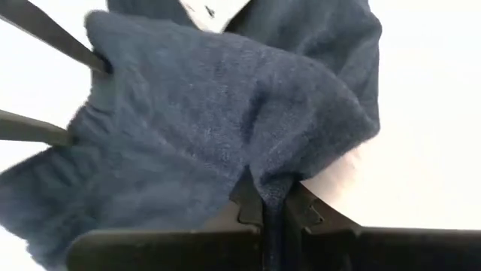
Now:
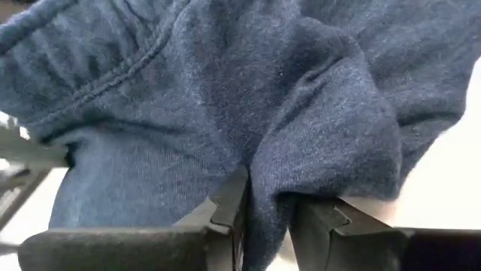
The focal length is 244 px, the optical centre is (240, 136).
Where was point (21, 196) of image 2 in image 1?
out of view
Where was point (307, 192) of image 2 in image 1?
on the gripper
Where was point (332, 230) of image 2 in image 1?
on the gripper
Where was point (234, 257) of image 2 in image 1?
on the gripper
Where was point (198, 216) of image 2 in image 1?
on the gripper
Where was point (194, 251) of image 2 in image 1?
on the gripper
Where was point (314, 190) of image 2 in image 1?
on the gripper
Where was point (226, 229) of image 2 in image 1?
on the gripper
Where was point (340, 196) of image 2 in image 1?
on the gripper
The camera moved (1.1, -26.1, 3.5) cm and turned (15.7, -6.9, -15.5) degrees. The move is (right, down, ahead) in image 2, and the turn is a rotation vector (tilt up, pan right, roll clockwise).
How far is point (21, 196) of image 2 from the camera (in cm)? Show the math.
Match in image 1: out of view, so can't triangulate
Estimated depth ≈ 31.3 cm
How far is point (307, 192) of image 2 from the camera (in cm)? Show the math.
Match in image 1: it moves with the camera, so can't triangulate
Estimated depth ≈ 7.8 cm
